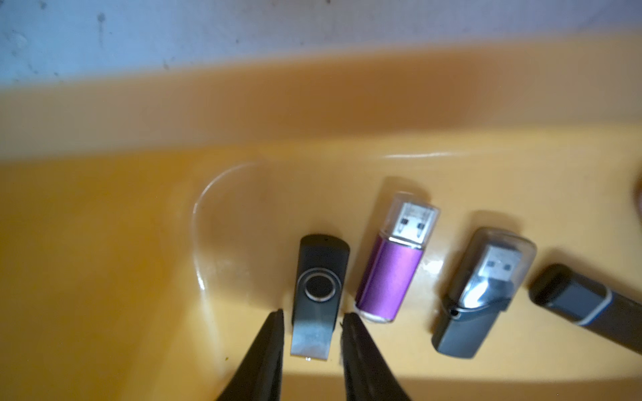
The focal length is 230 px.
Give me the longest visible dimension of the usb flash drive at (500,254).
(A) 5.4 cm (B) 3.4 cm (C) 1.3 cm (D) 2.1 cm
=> A
